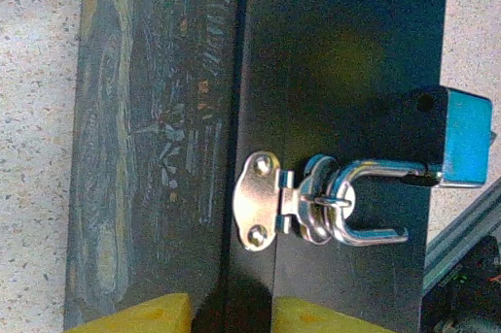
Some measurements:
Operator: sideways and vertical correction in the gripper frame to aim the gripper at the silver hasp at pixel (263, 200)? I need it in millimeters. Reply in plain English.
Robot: To center the silver hasp at pixel (263, 200) on the tool axis, the gripper moves 7 millimeters to the right and 29 millimeters up.
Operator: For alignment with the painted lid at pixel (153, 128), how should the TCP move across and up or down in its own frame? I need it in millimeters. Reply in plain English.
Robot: The alignment correction needed for the painted lid at pixel (153, 128) in the gripper's own frame is 25 millimeters to the left and 32 millimeters up.
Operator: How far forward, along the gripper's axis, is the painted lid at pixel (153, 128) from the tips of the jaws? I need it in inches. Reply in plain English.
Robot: In the pointing direction, the distance still to close between the jaws and the painted lid at pixel (153, 128) is 1.8 inches.
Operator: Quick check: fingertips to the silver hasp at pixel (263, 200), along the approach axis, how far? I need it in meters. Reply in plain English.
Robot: Depth-wise, along the approach, the silver hasp at pixel (263, 200) lies in front of the fingers by 0.006 meters.
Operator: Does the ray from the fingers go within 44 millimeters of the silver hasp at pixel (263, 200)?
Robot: Yes
